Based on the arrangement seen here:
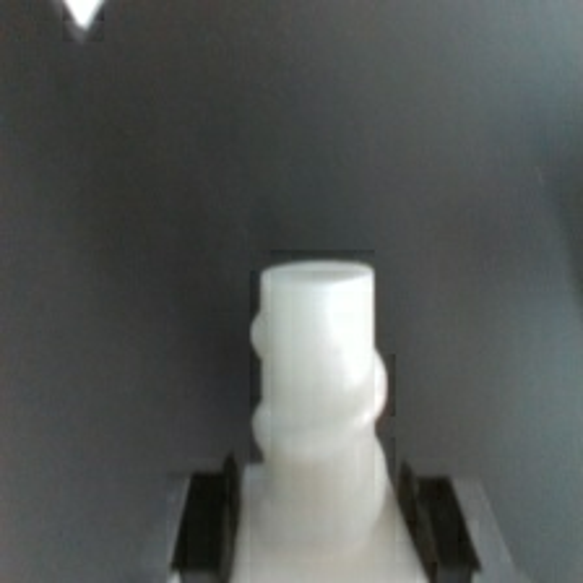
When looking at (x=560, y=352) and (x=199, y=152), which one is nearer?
(x=199, y=152)

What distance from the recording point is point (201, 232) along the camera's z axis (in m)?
0.098

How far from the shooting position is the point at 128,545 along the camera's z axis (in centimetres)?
10.8

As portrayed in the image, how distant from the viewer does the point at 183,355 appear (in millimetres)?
102

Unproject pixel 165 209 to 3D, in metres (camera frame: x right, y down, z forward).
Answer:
(-0.030, -0.010, 0.095)

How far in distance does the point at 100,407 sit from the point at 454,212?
9.4 centimetres

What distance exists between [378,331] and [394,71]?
38mm

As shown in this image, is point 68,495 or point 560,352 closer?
point 68,495

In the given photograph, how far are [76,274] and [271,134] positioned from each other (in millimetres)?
48

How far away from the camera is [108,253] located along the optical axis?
0.311 ft

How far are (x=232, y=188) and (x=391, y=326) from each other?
4.7 cm

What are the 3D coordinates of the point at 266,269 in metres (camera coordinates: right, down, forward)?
(-0.007, -0.002, 0.103)

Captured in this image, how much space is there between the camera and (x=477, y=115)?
106 millimetres

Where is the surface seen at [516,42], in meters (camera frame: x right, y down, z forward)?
(0.056, -0.035, 0.104)

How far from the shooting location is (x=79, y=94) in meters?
0.088

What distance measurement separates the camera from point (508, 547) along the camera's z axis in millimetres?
133

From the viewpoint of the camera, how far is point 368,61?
98 mm

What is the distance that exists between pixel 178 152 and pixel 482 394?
9.3 cm

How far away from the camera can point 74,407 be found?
0.327 feet

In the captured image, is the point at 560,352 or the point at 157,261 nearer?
the point at 157,261

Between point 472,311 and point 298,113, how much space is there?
59 millimetres
